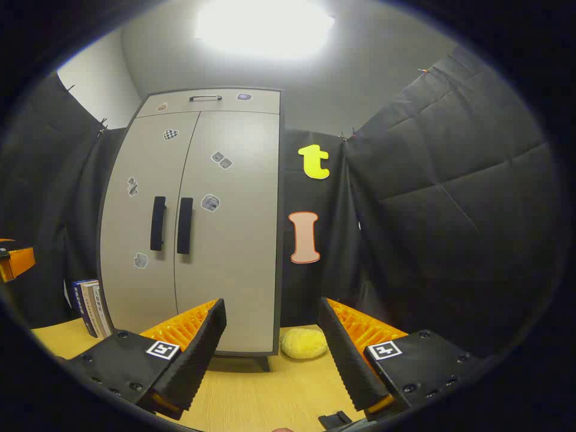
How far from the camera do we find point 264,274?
1.461ft

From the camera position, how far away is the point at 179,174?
444mm

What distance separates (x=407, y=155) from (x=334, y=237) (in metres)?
0.694

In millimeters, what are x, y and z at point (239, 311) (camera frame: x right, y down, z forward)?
(-118, 271, 415)

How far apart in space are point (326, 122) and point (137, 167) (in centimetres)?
142.5

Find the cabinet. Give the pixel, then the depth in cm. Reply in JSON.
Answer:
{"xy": [225, 240], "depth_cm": 44.1}

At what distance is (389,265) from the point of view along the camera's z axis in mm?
694

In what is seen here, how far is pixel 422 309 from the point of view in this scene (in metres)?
0.487

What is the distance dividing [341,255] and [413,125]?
849 mm

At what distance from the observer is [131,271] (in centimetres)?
36.8

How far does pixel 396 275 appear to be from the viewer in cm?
64.7

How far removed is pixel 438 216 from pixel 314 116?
1.300 meters

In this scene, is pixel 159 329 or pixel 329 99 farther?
pixel 329 99

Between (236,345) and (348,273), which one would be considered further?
(348,273)

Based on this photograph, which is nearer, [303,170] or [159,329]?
[159,329]

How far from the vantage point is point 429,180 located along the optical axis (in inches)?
20.97

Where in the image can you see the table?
[261, 390]

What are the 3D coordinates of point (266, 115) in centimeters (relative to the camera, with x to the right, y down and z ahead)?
(-6.4, -36.5, 53.6)

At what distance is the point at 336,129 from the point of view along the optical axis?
1334mm
